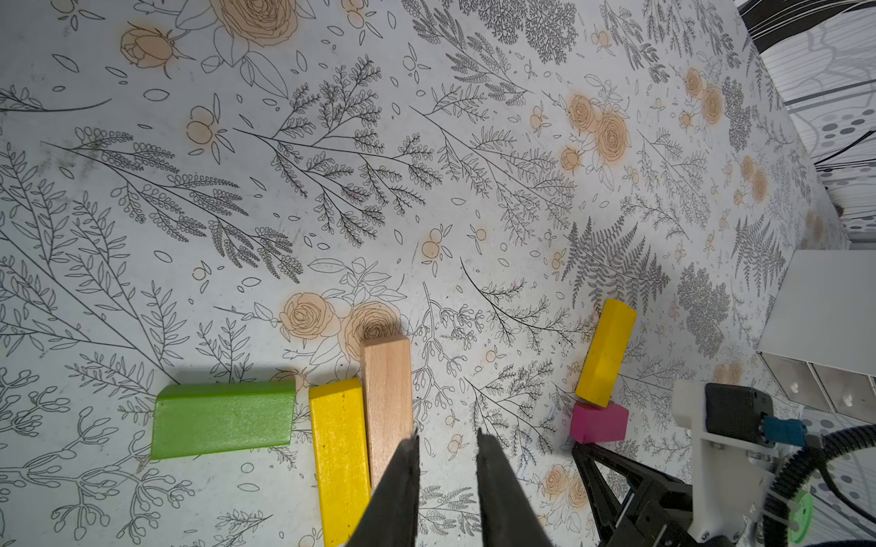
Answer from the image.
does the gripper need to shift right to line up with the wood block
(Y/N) N
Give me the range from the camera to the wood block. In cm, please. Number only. 19.7
